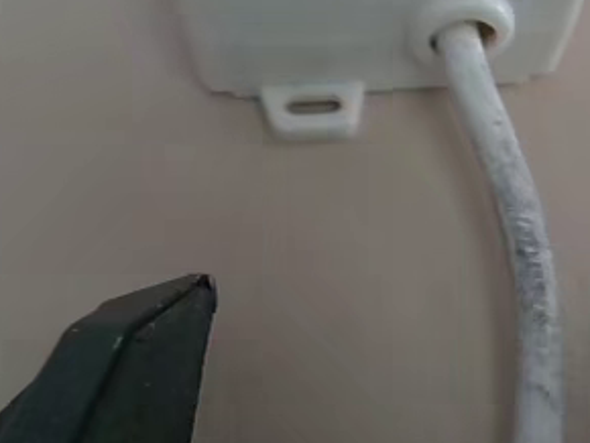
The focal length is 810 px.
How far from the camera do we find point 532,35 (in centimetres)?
11.7

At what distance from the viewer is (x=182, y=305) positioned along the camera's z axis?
91 mm

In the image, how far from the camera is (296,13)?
0.115m

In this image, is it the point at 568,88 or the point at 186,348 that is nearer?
the point at 186,348

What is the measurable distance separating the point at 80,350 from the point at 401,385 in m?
0.045

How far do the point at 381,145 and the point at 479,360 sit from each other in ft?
0.127

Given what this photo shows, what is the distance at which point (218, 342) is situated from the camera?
109 mm

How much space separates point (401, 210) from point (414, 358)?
0.024 metres

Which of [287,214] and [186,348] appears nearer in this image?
[186,348]

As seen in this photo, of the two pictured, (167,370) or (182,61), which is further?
(182,61)

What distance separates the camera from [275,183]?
12.4 centimetres

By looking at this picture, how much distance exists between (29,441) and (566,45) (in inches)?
4.06

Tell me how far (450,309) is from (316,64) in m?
0.042

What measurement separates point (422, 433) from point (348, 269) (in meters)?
0.026

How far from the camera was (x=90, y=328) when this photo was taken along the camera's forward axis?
0.256 ft

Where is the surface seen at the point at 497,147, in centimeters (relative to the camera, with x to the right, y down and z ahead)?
(2.9, -1.1, 11.2)

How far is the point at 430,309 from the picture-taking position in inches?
4.33

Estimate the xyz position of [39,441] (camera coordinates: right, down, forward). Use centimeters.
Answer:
(-2.0, 1.7, 6.5)

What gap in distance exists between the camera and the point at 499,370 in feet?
0.340

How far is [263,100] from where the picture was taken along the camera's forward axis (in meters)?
0.128

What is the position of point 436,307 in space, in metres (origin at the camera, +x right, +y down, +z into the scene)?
(0.020, 0.012, 0.110)
